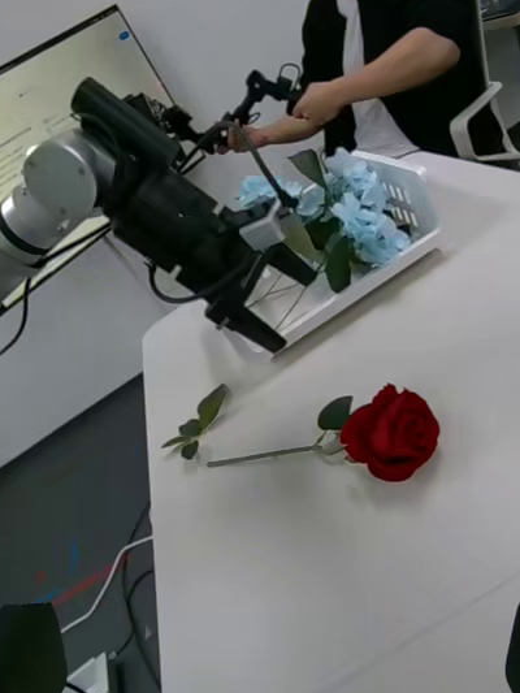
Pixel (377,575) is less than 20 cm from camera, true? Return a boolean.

false

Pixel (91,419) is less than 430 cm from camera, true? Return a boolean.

true

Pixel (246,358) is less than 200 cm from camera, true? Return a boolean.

true

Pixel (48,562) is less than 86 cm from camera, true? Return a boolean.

false

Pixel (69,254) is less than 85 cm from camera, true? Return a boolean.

false

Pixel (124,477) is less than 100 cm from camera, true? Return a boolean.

false

